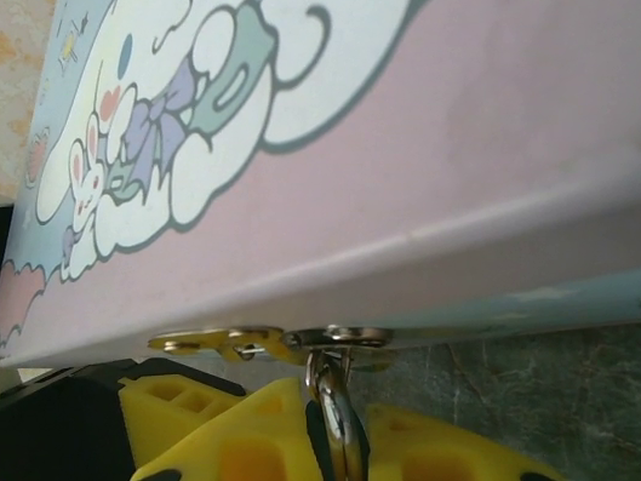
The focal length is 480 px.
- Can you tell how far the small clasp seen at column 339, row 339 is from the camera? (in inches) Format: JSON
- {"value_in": 3}
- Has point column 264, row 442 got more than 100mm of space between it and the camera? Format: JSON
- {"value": false}
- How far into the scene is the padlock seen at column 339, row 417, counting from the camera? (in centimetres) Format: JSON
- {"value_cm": 7}
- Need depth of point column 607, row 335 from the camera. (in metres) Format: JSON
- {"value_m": 0.09}
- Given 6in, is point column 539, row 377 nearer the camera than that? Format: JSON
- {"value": true}
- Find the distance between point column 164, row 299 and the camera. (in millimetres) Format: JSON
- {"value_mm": 60}
